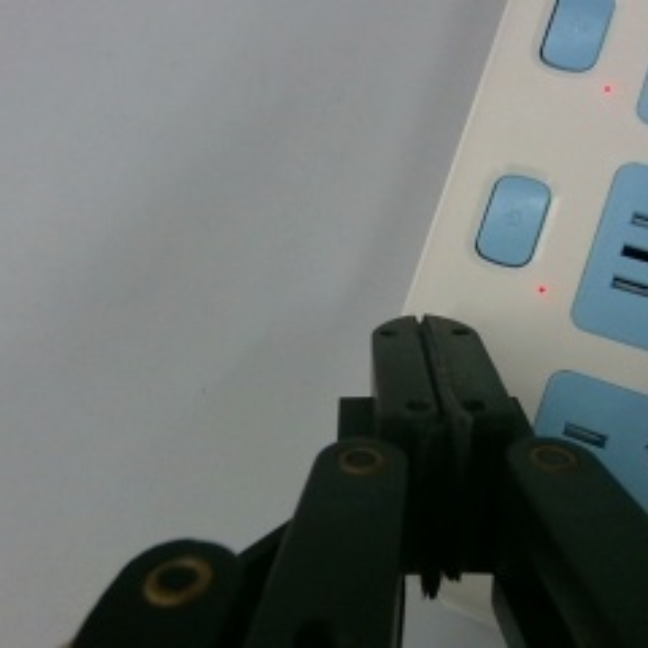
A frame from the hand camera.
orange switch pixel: not in the image
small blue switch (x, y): x=511, y=220
